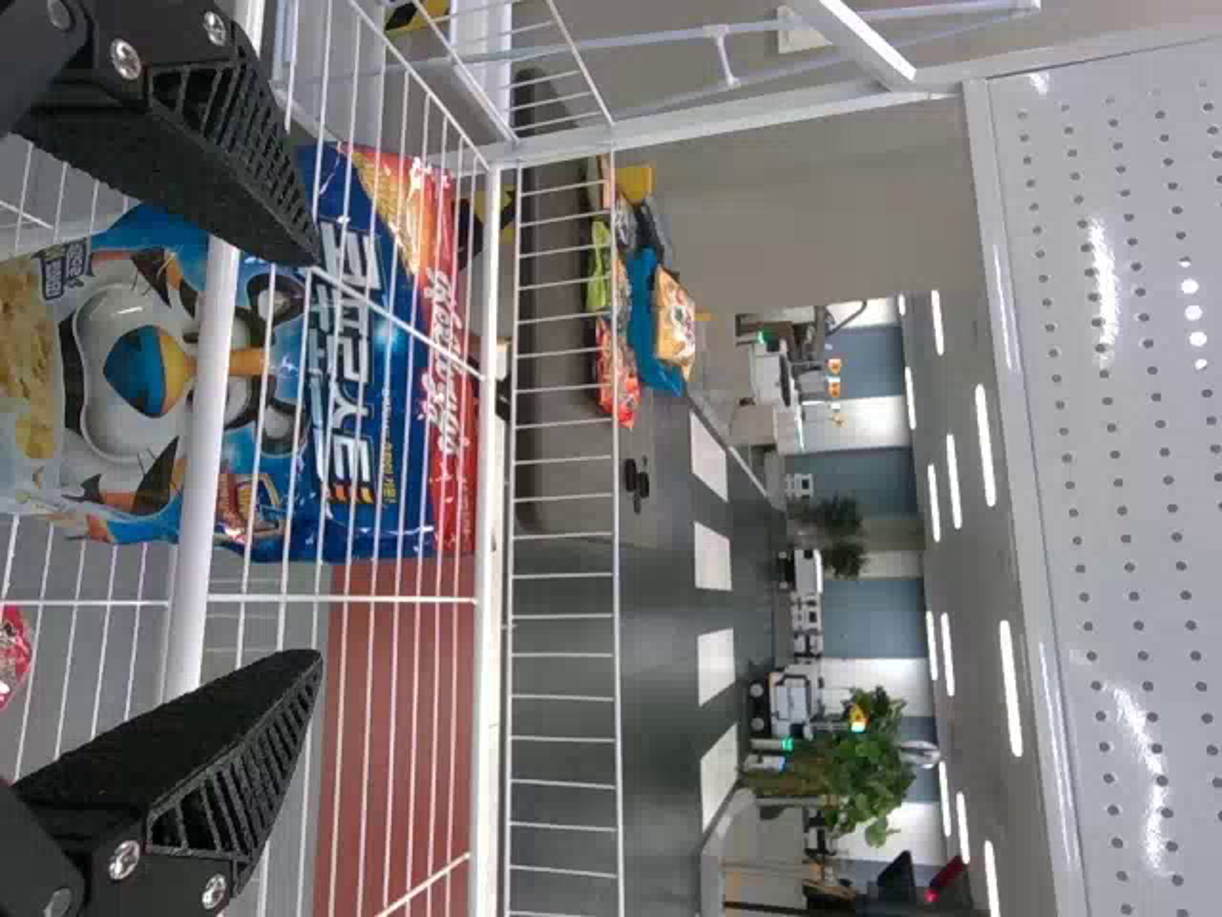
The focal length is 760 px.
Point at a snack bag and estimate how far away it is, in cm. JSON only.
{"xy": [673, 304], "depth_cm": 155.9}
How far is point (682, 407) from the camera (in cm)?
588.3
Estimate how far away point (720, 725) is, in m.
6.27
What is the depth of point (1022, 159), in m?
0.47
